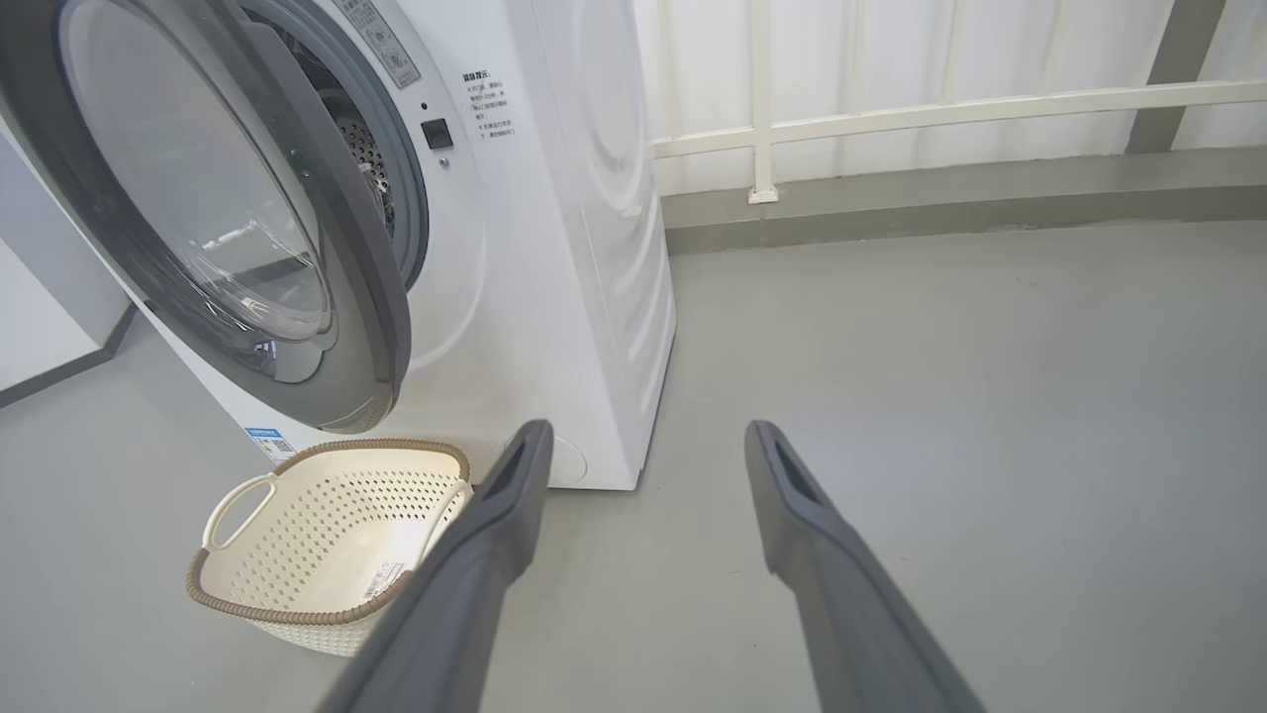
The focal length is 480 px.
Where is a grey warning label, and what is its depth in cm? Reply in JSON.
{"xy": [389, 55], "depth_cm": 36.1}
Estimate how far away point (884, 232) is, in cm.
102.1
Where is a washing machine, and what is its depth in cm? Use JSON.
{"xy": [344, 171], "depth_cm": 27.8}
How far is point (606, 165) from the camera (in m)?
0.50
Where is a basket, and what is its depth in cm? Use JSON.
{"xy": [305, 572], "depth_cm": 59.8}
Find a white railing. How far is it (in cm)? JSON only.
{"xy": [1145, 95], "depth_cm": 87.8}
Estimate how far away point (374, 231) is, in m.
0.30
